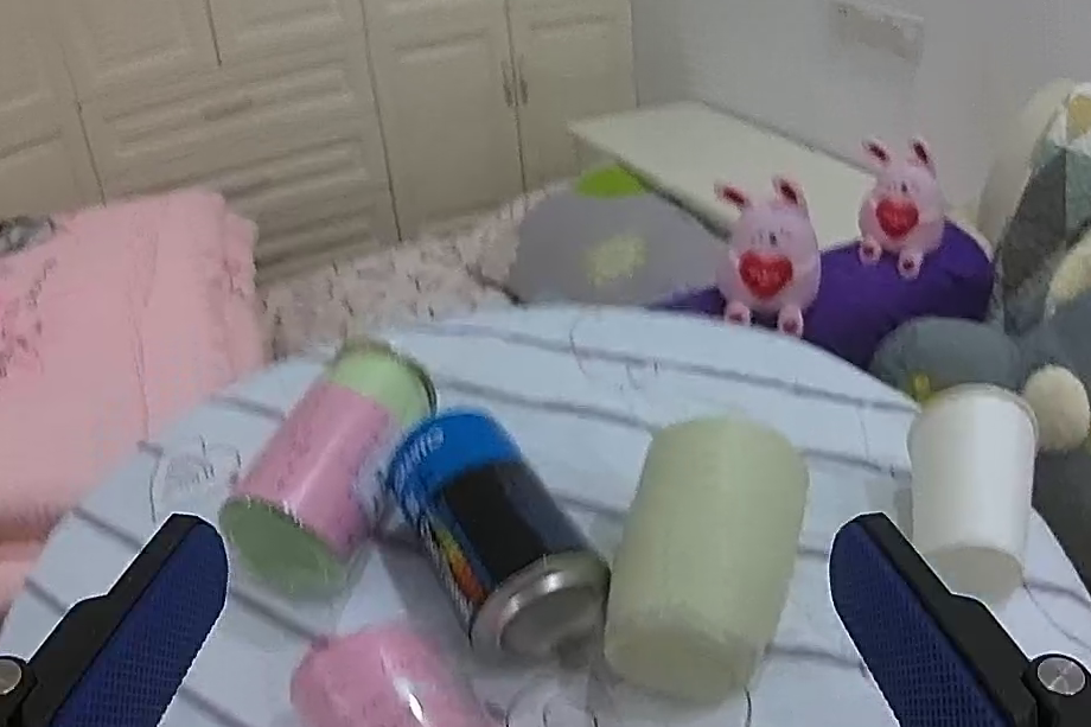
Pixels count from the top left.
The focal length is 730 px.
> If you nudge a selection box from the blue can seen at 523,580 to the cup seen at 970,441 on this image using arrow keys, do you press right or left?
Right
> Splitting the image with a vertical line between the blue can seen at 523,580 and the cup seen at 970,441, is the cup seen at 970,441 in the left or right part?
Right
